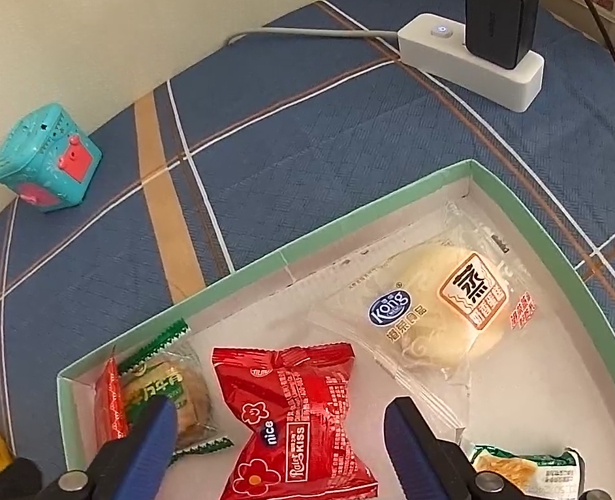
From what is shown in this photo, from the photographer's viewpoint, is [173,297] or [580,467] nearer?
[580,467]

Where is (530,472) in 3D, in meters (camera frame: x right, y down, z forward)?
(0.094, 0.087, 0.128)

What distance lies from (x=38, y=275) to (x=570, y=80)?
1.619 ft

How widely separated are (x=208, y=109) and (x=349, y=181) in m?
0.166

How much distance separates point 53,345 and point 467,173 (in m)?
0.318

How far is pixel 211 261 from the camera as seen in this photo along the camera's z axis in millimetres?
259

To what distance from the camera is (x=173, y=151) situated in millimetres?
324

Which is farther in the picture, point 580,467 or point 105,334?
point 105,334

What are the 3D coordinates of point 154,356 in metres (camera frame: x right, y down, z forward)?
(-0.088, 0.061, 0.214)

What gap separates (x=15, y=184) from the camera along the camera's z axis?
0.305 meters

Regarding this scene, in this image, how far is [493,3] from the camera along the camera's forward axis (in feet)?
0.667

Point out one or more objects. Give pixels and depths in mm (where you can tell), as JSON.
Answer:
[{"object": "green-edged cake", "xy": [166, 397]}, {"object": "clear-wrapped bun", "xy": [446, 312]}, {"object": "teal cube box", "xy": [45, 159], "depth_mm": 297}, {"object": "green-rimmed box", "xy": [564, 254]}, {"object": "white power strip", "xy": [473, 58], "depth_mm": 255}]

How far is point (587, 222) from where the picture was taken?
0.660 ft

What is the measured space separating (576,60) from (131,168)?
0.414 meters

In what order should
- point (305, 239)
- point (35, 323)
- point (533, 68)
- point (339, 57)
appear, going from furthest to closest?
point (339, 57)
point (35, 323)
point (533, 68)
point (305, 239)

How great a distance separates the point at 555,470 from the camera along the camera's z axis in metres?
0.125

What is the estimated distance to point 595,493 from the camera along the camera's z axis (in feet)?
0.197

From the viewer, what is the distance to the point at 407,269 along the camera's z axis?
16.6 centimetres
